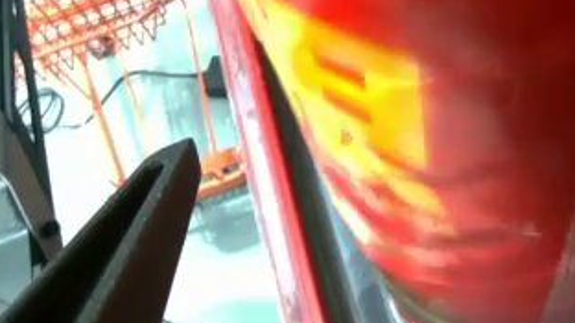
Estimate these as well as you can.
Of the spot at <229, 287> and the spot at <2, 270>, nearest the camera position is the spot at <2, 270>.
Depth-wise, of the spot at <305, 279> and the spot at <17, 154>, the nearer is the spot at <305, 279>.
Seen from the camera, the spot at <529, 311> lies at a depth of 10.1 cm.
The distance between the lens and the spot at <439, 318> is 11.8 cm.
The range from the camera to the spot at <467, 277> is 9.3 cm.
